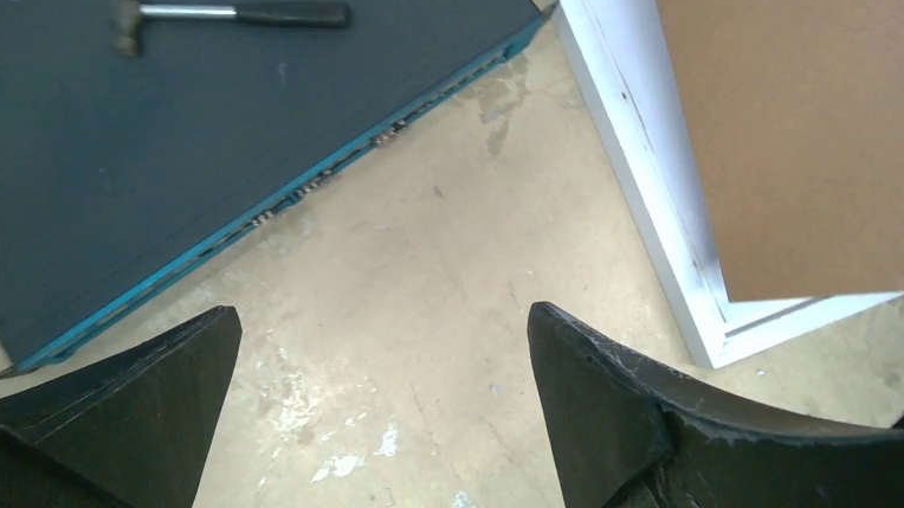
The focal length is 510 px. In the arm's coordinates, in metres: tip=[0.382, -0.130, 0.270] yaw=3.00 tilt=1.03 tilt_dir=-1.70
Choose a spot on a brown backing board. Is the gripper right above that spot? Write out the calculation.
Brown backing board: pixel (783, 10)
Going straight down, the gripper lands at: (401, 323)
Gap right in the image ≈ 0.226 m
Gap up in the image ≈ 0.180 m
Image right, in the arm's axes = (cos(yaw), sin(yaw)) = (cos(3.00), sin(3.00)) = (-0.990, 0.141)
Image up, in the arm's axes = (-sin(yaw), cos(yaw)) = (-0.141, -0.990)
Move = gap right × image right + gap up × image up = 0.226 × (-0.990, 0.141) + 0.180 × (-0.141, -0.990) = (-0.249, -0.146) m
Goal = tip + move = (0.382, -0.130) + (-0.249, -0.146) = (0.133, -0.276) m
Length of the move = √((-0.249)² + (-0.146)²) = 0.289 m
Lined up (within 0.02 m)? 0.289 ≥ 0.02, so no
